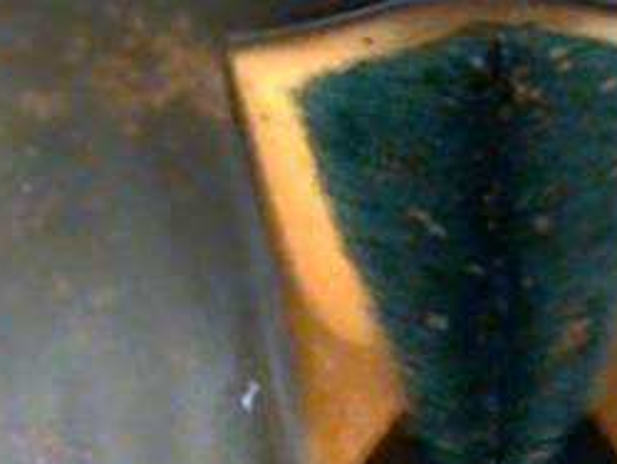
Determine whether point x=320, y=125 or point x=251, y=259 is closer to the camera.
point x=320, y=125
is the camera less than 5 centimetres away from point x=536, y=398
Nope
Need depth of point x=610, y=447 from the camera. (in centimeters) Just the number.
7.7
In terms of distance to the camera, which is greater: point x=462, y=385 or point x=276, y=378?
point x=276, y=378
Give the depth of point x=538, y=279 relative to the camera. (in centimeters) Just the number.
8.0
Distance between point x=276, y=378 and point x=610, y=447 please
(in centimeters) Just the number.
4.9
